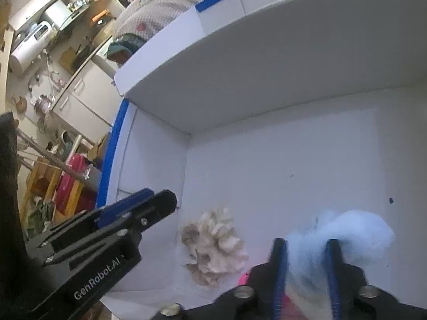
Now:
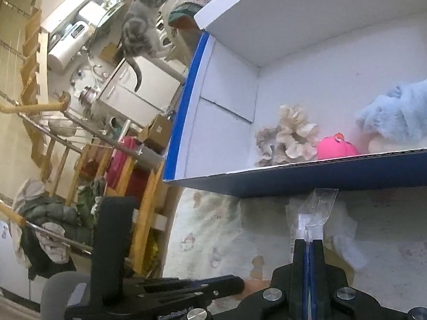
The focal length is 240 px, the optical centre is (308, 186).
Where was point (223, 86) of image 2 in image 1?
[144, 169]
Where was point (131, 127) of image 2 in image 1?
[81, 143]
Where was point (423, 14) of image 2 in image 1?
[385, 93]
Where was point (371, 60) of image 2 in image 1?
[310, 156]
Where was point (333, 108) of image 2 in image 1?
[261, 216]
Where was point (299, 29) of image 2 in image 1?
[229, 102]
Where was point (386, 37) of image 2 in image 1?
[332, 123]
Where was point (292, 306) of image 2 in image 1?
on the gripper
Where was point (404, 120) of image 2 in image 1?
hidden
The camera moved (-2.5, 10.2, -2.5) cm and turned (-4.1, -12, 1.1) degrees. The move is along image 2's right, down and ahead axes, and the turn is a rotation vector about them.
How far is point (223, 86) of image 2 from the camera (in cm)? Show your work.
Match in image 1: (144, 169)
Lens distortion: too large to triangulate
Depth ≈ 29.4 cm
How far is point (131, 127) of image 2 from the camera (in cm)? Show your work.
Match in image 1: (81, 143)
Lens distortion: too large to triangulate
Depth ≈ 189.6 cm
